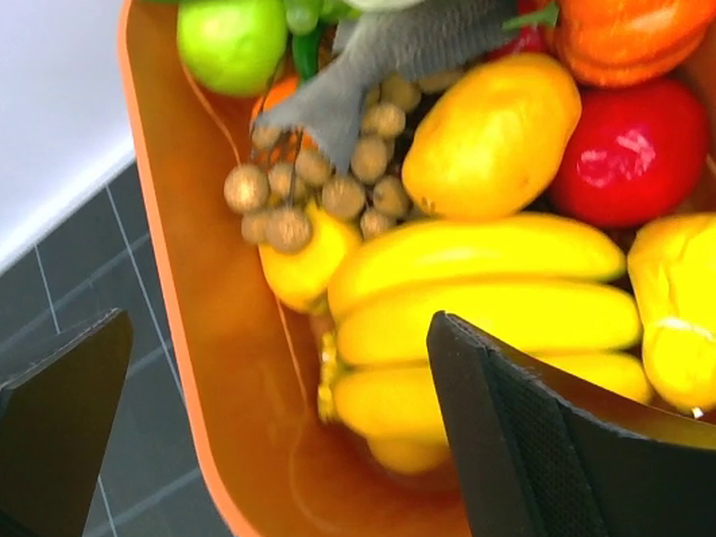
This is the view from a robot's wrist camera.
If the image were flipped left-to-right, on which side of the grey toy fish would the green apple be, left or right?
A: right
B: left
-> A
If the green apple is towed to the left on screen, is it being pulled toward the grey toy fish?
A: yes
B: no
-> B
